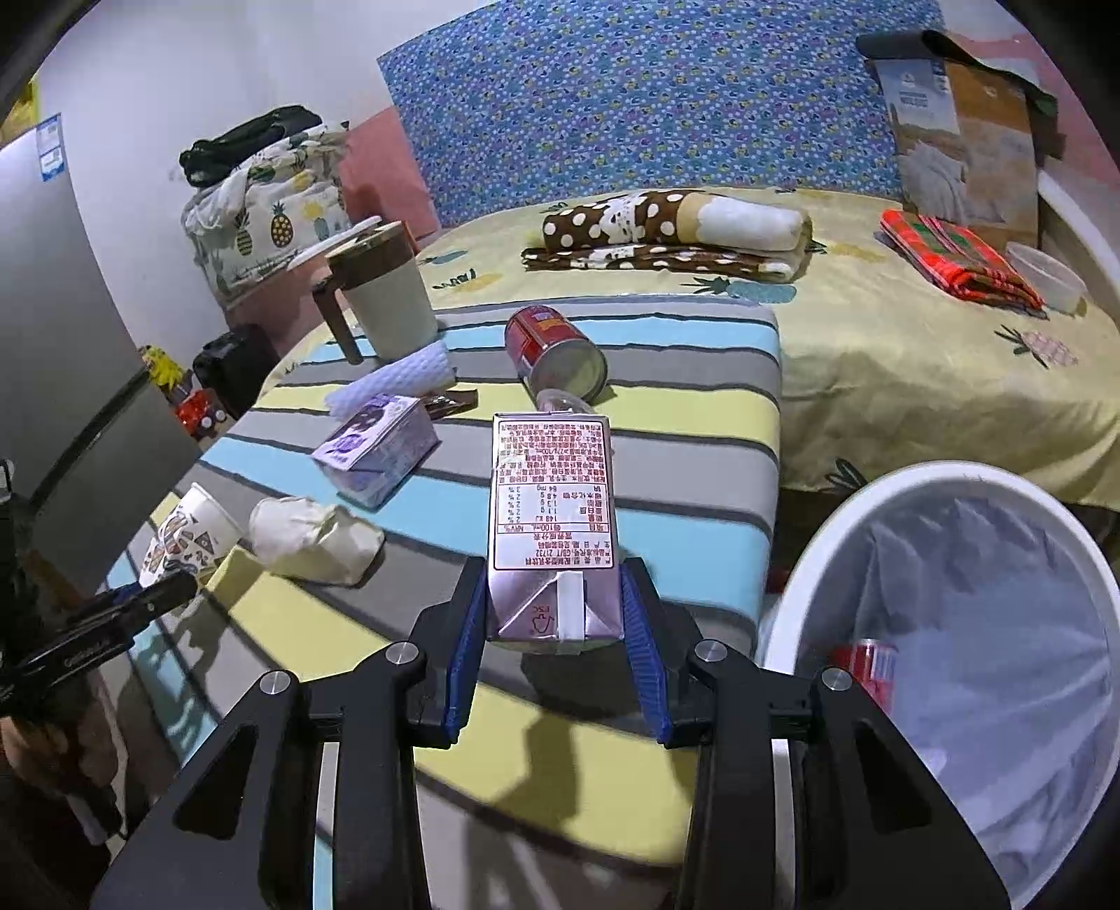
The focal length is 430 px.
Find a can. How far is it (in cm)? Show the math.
Pixel: (554, 355)
Edges: (525, 384), (579, 330)
Size in the image = sqrt((579 - 525)**2 + (384 - 330)**2) = 76 px
Real size ~ 4.7 cm
Depth = focal length * real size / size in the image = 430 * 4.7 / 76 = 26.6 cm
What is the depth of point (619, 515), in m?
0.207
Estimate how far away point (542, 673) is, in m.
0.158
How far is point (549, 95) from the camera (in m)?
0.990
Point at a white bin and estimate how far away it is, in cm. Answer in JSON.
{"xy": [814, 614], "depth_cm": 15.0}
